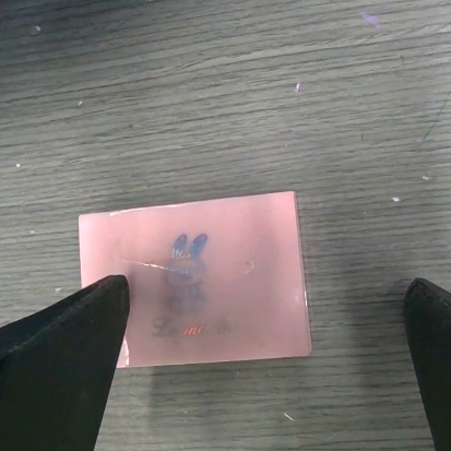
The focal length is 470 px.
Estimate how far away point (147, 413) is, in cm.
15.9
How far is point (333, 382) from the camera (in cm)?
15.2
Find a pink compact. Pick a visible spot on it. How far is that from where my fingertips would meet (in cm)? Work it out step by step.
Where the fingertips would meet: pixel (263, 289), depth ≈ 14.9 cm
Pink compact: pixel (205, 253), depth ≈ 15.5 cm
Forward = object depth - fingertip depth = 15.5 - 14.9 = 0.6 cm
Right of the fingertips ≈ -1.9 cm
Down from the fingertips ≈ -1.1 cm
Distance = √(forward² + right² + down²) = √(0.6² + (-1.9)² + (-1.1)²) = 2.3 cm
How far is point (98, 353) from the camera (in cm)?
12.4
